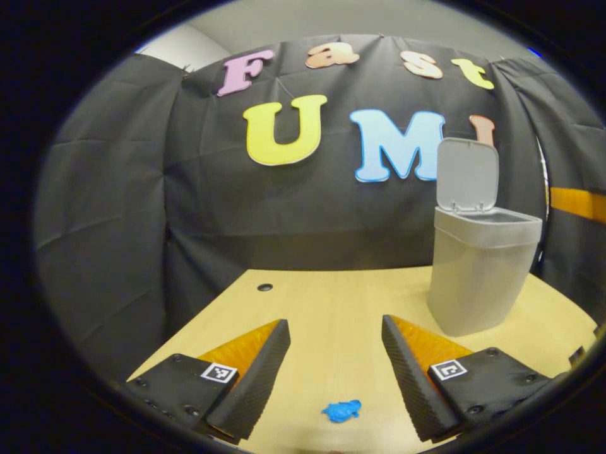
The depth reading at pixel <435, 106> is 0.365 m.
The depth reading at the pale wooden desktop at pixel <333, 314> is 0.358 m.
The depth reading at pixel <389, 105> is 0.395 m.
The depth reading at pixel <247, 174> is 0.540 m.
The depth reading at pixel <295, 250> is 0.564 m.
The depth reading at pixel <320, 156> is 0.482 m.
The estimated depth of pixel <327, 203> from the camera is 0.508 m.
